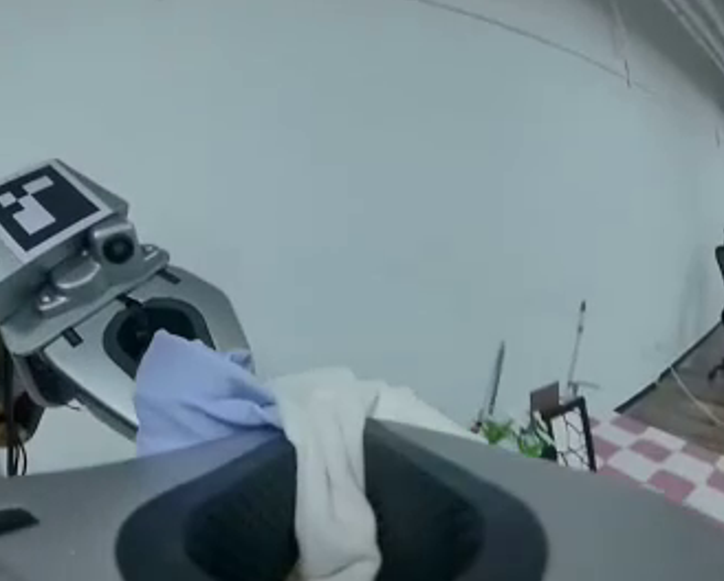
> Figure out whether point (423, 168) or point (575, 207) is nearer the camera.
point (423, 168)
> Out of point (291, 190) and point (575, 293), which is closer in?
point (291, 190)
> Find the depth of point (284, 216). I need it in cm. Number only.
92.4
